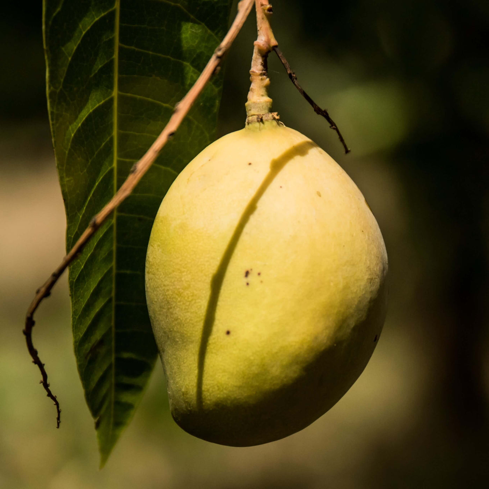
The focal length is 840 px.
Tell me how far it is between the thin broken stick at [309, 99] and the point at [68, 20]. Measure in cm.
7.6cm.
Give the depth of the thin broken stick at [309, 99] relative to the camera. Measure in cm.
26.2cm.
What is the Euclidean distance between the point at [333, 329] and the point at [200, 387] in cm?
4.0cm.
